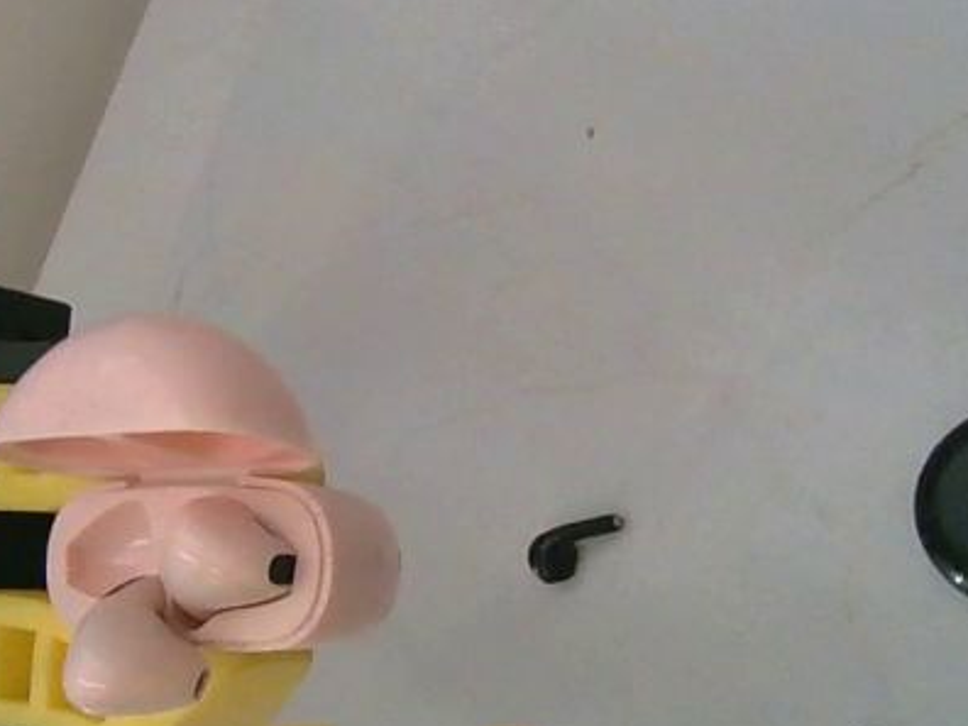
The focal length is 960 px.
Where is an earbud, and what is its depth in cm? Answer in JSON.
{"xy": [221, 561], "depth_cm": 10.7}
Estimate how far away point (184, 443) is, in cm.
11.0
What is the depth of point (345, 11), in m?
0.483
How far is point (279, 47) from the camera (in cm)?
51.9
